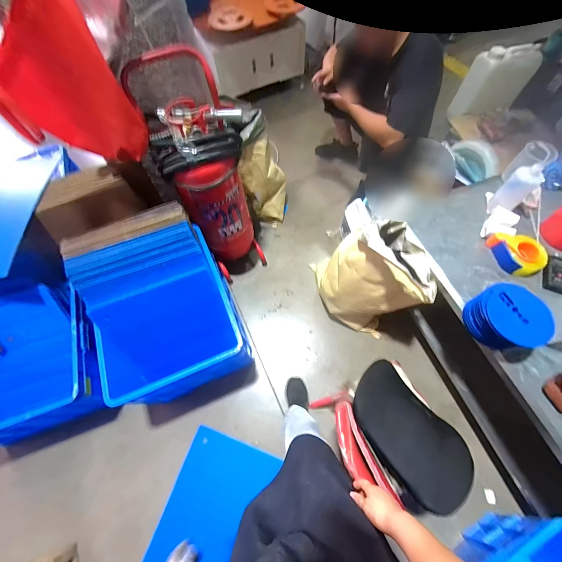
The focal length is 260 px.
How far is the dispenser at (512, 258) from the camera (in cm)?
94.0
